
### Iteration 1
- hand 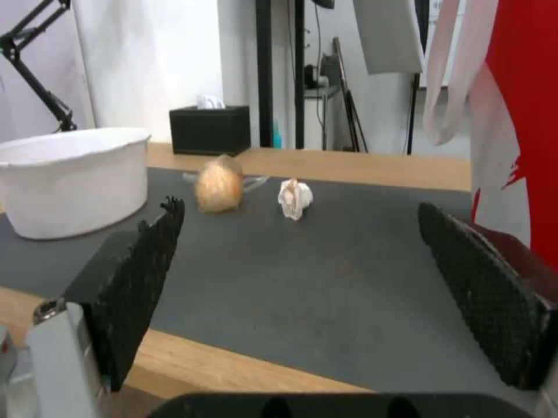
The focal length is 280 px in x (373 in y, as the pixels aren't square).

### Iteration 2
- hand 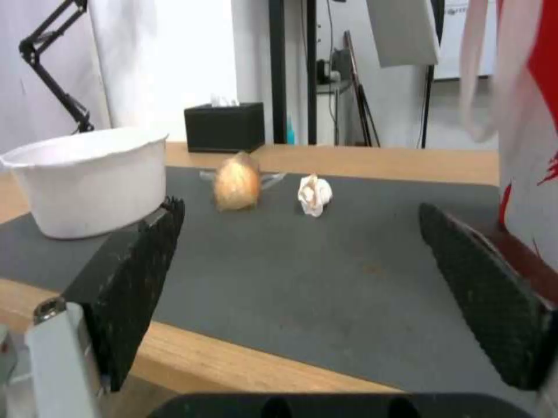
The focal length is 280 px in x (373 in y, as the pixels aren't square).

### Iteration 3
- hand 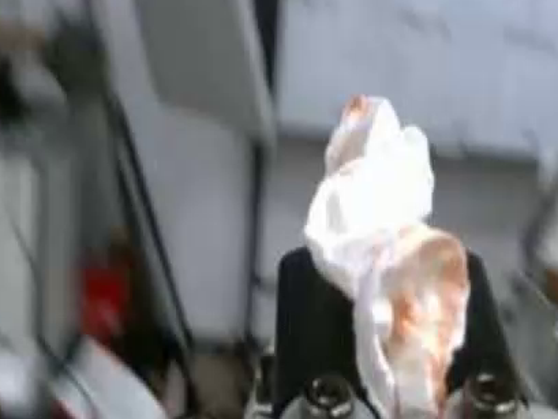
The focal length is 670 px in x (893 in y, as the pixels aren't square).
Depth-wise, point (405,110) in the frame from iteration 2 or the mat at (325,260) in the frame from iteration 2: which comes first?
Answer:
The nearer one is the mat at (325,260) in the frame from iteration 2.
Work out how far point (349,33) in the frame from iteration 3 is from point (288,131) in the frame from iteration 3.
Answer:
Looks like 39.1 cm.
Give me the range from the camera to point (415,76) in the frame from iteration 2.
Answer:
Roughly 268.5 cm.
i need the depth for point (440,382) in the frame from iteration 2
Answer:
Approximately 20.8 cm.
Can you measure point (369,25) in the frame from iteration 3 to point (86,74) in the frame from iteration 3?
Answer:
I get 111.5 cm.
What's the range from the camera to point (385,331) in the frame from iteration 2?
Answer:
About 24.9 cm.
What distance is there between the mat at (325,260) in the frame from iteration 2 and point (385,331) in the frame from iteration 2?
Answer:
I'd say 10.3 cm.
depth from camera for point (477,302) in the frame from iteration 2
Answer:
Roughly 9.1 cm.
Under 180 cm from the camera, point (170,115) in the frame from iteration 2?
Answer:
Yes
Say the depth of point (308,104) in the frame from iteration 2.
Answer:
152.8 cm from the camera.
